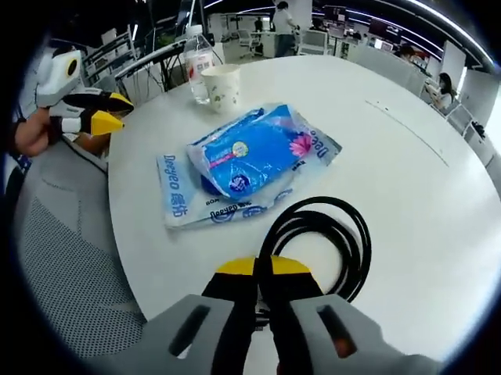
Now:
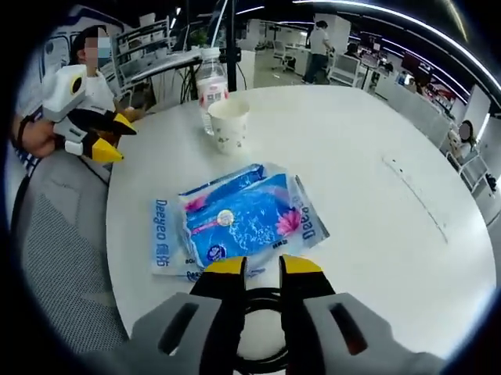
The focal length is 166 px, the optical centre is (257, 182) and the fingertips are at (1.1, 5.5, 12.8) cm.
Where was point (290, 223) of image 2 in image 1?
[303, 145]
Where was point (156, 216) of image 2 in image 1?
[167, 168]
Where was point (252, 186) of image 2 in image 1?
[258, 119]
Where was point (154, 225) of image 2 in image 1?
[166, 175]
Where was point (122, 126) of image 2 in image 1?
[118, 103]
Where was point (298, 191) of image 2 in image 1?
[302, 121]
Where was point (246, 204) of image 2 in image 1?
[256, 135]
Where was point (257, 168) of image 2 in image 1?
[257, 112]
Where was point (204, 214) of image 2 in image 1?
[220, 145]
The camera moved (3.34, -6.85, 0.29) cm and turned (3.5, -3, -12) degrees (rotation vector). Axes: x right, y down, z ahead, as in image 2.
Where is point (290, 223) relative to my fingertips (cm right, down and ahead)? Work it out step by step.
Same point in image 1: (303, 145)
Lens distortion: small
With the camera's turn undone = (303, 145) rotated by (-3.5, 3, 12) degrees = (318, 166)
Parallax in y = 166 - 223 = -57 px
Pixels from centre = 166 - 182 = -16 px
Depth = (focal length * move down - pixels from centre * move ahead) / parallax = (166 * (-6.85) - (-16) * 0.29) / (-57) = (-1137.1 - (-4.64)) / (-57) = -1132.46 / (-57) = 19.9 cm
Right of the camera = (x - centre x) * depth / focal length = (290 - 257) * 19.9 / 166 = 4.0 cm
Down from the camera = (y - centre y) * depth / focal length = (223 - 182) * 19.9 / 166 = 4.9 cm
From the fingertips = (right, down, depth) - fingertips = (4.0, 4.9, 19.9) - (1.1, 5.5, 12.8) = (2.9, -0.6, 7.1) cm
Between the fingers? no
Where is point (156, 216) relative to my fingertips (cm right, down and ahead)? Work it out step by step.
Same point in image 1: (167, 168)
Lens distortion: too large to triangulate
Depth by eye: about 17.6 cm
Right of the camera: about -12.6 cm
Down from the camera: about 4.2 cm
From the fingertips = (right, down, depth) - fingertips = (-12.6, 4.2, 17.6) - (1.1, 5.5, 12.8) = (-13.7, -1.3, 4.8) cm
Between the fingers? no
